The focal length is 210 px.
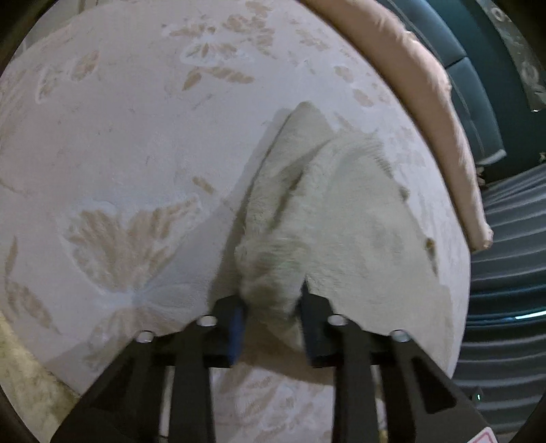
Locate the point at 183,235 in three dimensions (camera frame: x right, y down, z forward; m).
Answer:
(-0.056, 0.004, 0.123)

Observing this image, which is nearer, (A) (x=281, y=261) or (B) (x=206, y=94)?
(A) (x=281, y=261)

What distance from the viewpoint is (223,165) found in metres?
0.15

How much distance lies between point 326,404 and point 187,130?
283 mm

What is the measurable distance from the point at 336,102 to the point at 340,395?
32.9 centimetres

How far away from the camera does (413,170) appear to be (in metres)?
0.39

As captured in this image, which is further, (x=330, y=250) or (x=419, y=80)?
(x=419, y=80)

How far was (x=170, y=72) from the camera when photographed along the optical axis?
0.428 ft

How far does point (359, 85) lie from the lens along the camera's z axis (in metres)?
0.34

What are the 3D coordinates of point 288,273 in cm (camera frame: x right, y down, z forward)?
(0.7, 2.2, 10.0)

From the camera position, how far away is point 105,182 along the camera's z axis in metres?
0.10

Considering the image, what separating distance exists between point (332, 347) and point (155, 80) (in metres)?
0.21

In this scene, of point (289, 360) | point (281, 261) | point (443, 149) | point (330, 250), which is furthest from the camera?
point (443, 149)

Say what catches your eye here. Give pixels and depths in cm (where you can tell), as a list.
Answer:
- teal sofa (478,78)
- rolled pink blanket (440,112)
- cream fuzzy garment (334,211): 18.7 cm
- bed (136,136): 11.2 cm

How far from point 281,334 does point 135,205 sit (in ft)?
0.38

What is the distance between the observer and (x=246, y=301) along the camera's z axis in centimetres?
10.1

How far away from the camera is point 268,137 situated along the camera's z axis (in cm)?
17.6

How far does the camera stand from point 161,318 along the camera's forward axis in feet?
0.35
